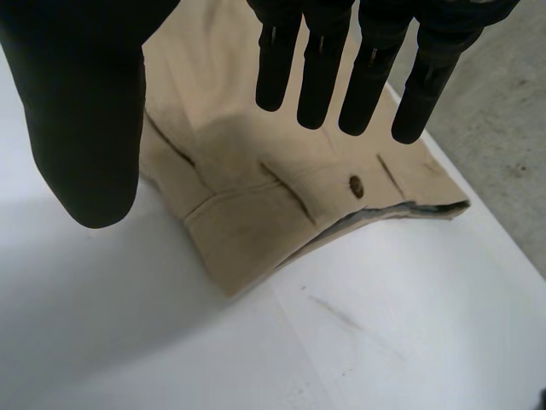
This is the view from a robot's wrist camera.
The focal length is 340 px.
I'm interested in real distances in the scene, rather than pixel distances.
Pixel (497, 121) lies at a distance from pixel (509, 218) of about 16 centimetres.
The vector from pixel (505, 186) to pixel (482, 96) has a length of 15 centimetres.
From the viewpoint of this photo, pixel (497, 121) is 53 centimetres away.
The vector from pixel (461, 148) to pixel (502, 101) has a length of 9 centimetres.
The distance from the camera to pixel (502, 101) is 52 centimetres.
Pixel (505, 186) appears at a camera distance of 54 centimetres.
